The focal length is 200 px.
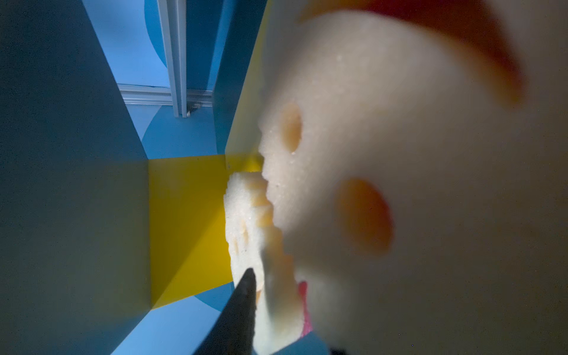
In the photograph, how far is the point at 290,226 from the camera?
72mm

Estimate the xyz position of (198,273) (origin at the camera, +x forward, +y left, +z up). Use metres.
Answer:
(0.291, 0.128, -0.152)

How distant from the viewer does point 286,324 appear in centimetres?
10.0

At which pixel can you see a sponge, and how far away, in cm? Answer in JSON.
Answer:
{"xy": [245, 221], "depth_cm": 11.8}

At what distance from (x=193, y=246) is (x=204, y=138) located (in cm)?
33.1

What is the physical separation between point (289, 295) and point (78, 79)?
0.17 metres

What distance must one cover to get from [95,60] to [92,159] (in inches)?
2.86

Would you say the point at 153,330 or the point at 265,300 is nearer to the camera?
the point at 265,300

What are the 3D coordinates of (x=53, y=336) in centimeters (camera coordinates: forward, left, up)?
(9.1, 10.5, -7.4)

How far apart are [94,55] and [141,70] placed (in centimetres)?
36.2

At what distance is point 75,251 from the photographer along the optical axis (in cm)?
11.1

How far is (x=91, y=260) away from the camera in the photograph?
0.13 metres

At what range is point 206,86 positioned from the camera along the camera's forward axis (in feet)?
1.69

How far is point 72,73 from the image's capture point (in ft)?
0.39

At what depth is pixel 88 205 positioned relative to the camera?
12.8 cm

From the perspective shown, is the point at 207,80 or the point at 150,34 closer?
the point at 150,34

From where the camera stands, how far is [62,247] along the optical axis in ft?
0.33

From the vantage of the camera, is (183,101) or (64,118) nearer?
(64,118)
